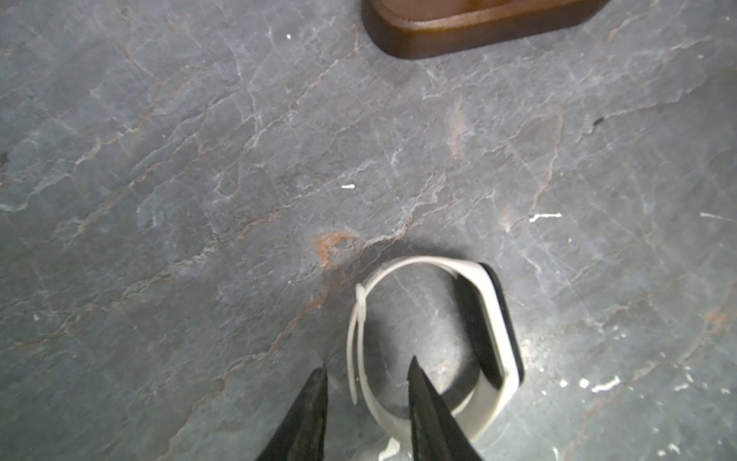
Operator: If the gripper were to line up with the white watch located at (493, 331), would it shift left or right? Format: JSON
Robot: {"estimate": "right"}
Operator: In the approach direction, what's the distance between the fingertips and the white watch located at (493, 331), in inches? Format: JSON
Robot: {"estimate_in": 0.3}
